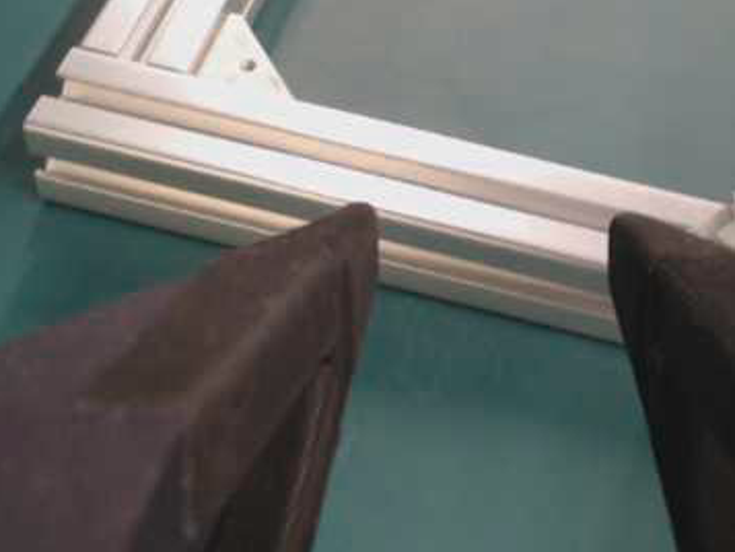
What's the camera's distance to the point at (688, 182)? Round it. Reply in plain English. The distance from the camera to the point at (688, 182) is 14 in.
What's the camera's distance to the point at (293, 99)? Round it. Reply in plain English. The distance from the camera to the point at (293, 99) is 13 in.
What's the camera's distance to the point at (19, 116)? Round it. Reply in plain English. The distance from the camera to the point at (19, 116) is 14 in.
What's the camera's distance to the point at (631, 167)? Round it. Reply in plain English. The distance from the camera to the point at (631, 167) is 14 in.
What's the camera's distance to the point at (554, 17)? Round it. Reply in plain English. The distance from the camera to the point at (554, 17) is 16 in.
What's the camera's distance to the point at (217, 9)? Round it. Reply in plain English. The distance from the camera to the point at (217, 9) is 14 in.
